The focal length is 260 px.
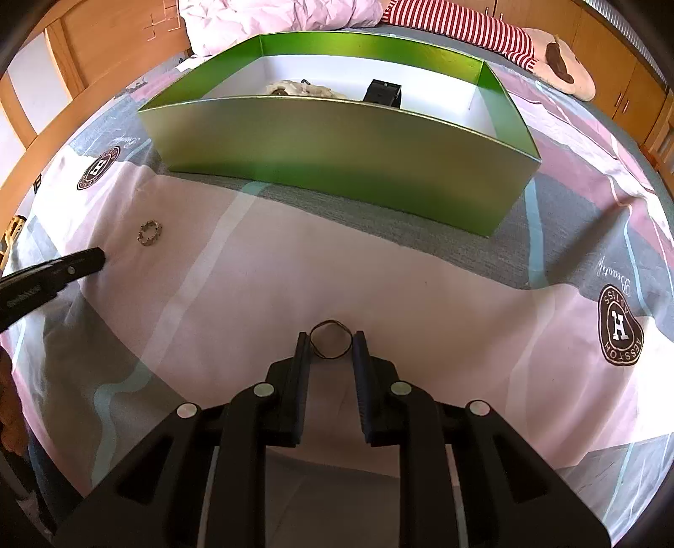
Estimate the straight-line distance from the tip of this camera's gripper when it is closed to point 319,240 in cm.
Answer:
6.2

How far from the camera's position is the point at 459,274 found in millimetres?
142

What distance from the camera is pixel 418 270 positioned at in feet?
0.47

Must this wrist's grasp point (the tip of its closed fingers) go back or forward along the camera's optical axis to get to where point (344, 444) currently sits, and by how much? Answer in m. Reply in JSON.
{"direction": "back", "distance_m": 0.026}

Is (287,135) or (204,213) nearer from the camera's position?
(287,135)

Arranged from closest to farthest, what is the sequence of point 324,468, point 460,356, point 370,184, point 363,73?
point 324,468 → point 460,356 → point 370,184 → point 363,73

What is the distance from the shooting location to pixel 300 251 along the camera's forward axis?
150 mm

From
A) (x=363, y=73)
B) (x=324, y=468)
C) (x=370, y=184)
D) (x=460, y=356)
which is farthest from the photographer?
(x=363, y=73)

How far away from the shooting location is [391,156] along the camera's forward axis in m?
0.13

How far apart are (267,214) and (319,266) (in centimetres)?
5.2

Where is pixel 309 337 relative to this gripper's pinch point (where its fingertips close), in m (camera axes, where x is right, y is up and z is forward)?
(-0.013, 0.005, -0.003)

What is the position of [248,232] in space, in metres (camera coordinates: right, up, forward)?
(-0.053, 0.027, 0.156)

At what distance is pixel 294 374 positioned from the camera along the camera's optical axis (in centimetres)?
8.6

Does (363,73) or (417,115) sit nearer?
(417,115)

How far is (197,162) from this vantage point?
0.17 metres

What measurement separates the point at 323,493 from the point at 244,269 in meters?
0.13

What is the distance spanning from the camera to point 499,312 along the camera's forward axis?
0.428 ft

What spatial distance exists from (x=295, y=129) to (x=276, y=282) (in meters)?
0.09

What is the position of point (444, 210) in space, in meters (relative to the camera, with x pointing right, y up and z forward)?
(0.069, 0.040, 0.147)

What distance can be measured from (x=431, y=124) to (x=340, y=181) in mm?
70

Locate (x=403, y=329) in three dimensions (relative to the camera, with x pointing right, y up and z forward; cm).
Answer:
(3.6, -2.9, 12.9)

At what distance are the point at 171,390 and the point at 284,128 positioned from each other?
16.0cm

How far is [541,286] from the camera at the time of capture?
136 millimetres

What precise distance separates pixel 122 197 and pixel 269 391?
24.2 centimetres

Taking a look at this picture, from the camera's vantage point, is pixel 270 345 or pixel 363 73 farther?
pixel 363 73

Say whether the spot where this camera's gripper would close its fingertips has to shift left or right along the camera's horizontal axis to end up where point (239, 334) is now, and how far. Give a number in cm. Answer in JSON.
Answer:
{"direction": "left", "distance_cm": 5.1}

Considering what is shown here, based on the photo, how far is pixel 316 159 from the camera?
143mm
